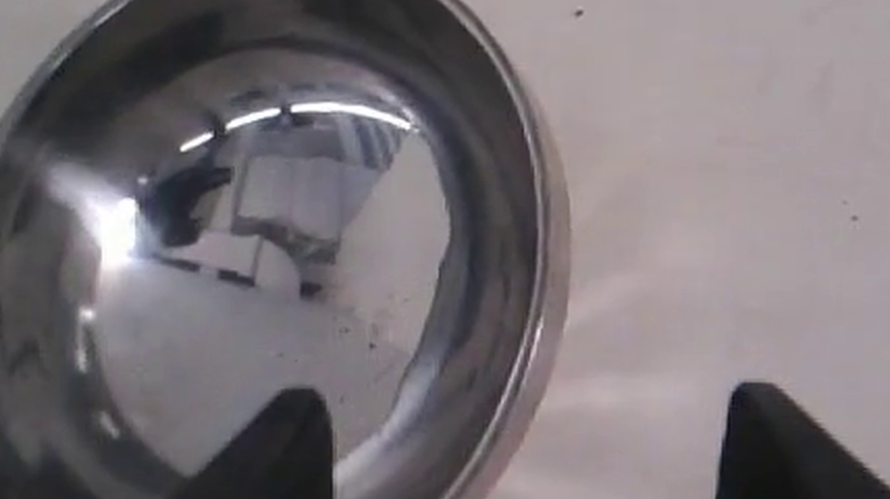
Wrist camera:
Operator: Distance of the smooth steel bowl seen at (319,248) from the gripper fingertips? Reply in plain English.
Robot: The smooth steel bowl is located 15.6 cm from the end effector's fingertips.
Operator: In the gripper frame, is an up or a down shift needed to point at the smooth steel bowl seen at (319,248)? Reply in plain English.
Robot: For pointing at the smooth steel bowl seen at (319,248), the required vertical shift in the tool frame is down.
